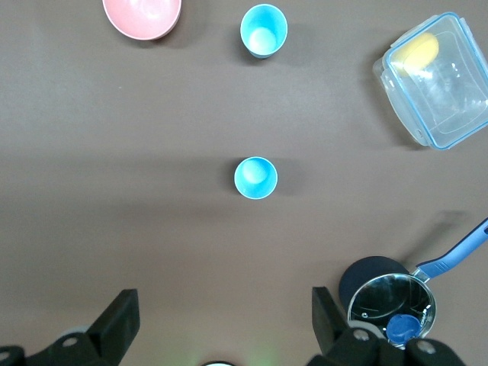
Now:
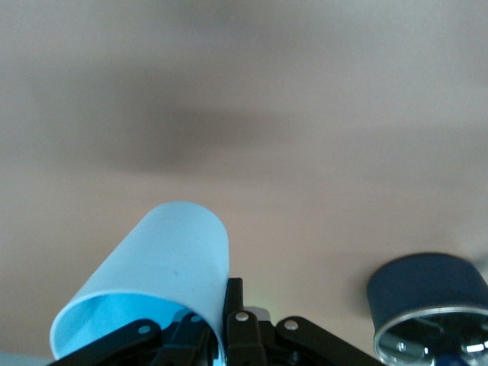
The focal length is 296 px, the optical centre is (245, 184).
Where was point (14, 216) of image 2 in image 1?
[80, 247]
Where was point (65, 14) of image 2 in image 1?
[169, 115]
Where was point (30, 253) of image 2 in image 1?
[78, 284]
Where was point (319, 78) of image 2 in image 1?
[294, 146]
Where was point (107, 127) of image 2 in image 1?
[174, 174]
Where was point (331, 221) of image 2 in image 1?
[308, 235]
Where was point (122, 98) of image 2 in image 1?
[188, 157]
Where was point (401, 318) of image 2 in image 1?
[360, 288]
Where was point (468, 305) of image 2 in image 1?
[396, 273]
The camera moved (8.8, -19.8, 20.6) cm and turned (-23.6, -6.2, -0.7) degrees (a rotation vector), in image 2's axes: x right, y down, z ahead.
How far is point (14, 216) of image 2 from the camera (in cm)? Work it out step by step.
In image 1: (80, 247)
Lens distortion: small
Without the rotation = (80, 247) rotated by (23.6, 6.2, 0.7) degrees = (120, 121)
Parallax in x = 120 - 14 = 106 px
Pixels from centre = 120 - 245 = -125 px
Depth = (focal length * move right - pixels from centre * move ahead) / parallax = (296 * 8.8 - (-125) * 20.6) / 106 = (2604.8 - (-2575)) / 106 = 5179.8 / 106 = 48.9 cm
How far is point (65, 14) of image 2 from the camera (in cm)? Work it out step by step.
In image 1: (169, 115)
Lens distortion: small
Without the rotation = (169, 115) rotated by (23.6, 6.2, 0.7) degrees = (192, -34)
Parallax in x = 192 - 65 = 127 px
Pixels from centre = 192 - 245 = -53 px
Depth = (focal length * move right - pixels from centre * move ahead) / parallax = (296 * 8.8 - (-53) * 20.6) / 127 = (2604.8 - (-1091.8)) / 127 = 3696.6 / 127 = 29.1 cm
